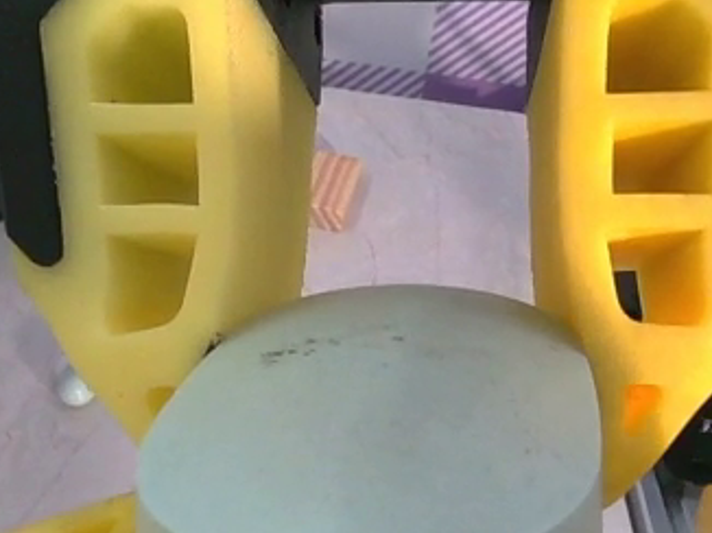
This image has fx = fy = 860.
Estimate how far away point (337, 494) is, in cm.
6.5
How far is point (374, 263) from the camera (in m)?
0.476
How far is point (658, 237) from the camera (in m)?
0.091
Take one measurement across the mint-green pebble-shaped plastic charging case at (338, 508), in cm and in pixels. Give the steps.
True size ≈ 3.6 cm
Edges: (138, 508), (601, 508)
Apparent size = 601 - 138 = 463 px
